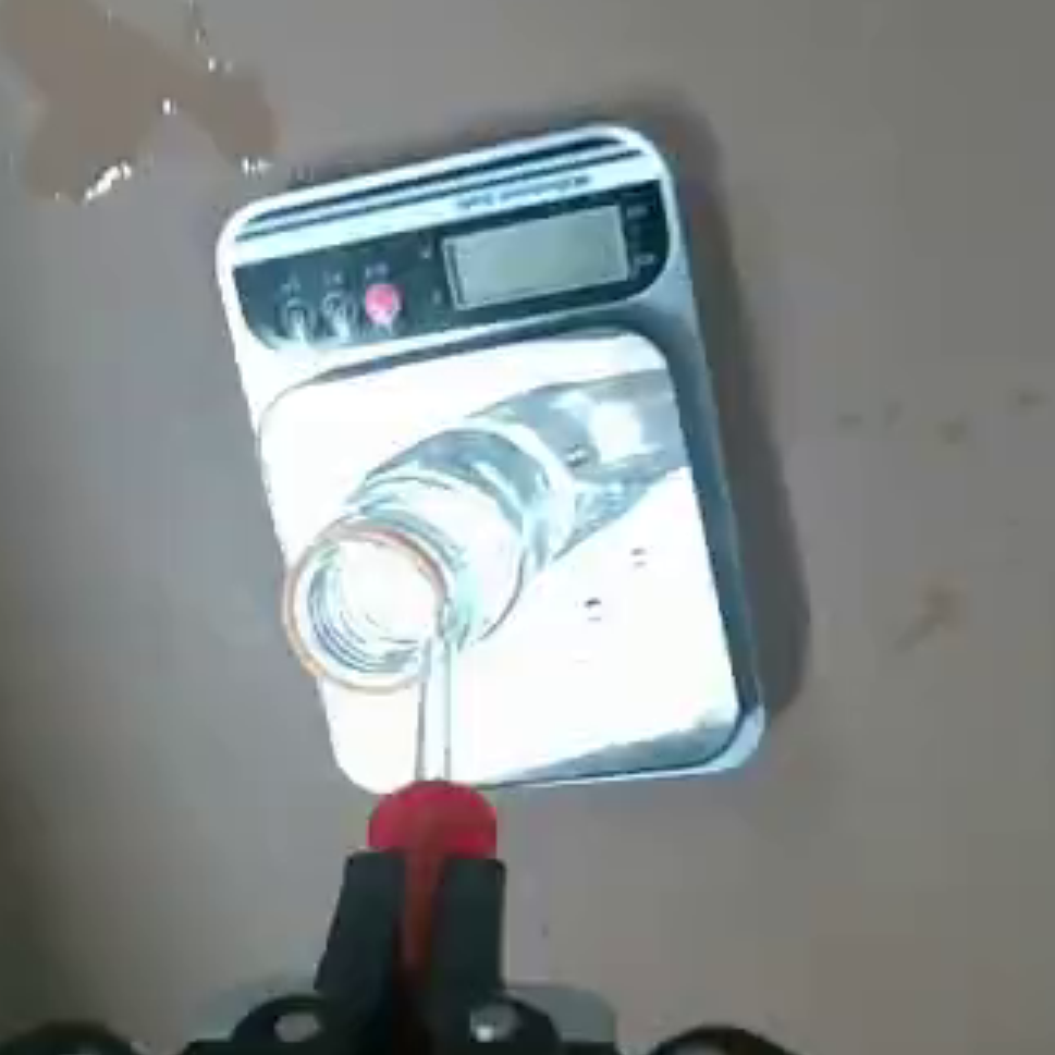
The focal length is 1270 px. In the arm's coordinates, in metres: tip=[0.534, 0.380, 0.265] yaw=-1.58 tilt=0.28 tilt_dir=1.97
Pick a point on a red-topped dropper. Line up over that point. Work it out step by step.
Red-topped dropper: pixel (422, 827)
Where the gripper would land: (671, 485)
Error right in the picture ≈ -0.003 m
Error up in the picture ≈ 0.008 m (measured parallel to the ground, though from here the point appears below the landing spot)
Picture right, in the arm's axes = (cos(yaw), sin(yaw)) = (cos(-1.58), sin(-1.58)) = (-0.009, -1.000)
Picture up, in the arm's axes = (-sin(yaw), cos(yaw)) = (1.000, -0.009)
Move = error right * picture right + error up * picture up = -0.003 * (-0.009, -1.000) + 0.008 * (1.000, -0.009) = (0.008, 0.003) m
New position = tip + move = (0.534, 0.380) + (0.008, 0.003) = (0.542, 0.383) m
Length of the move = sqrt(0.008^2 + 0.003^2) = 0.009 m
Already lined up (within 0.02 m)? 0.009 < 0.02, so yes
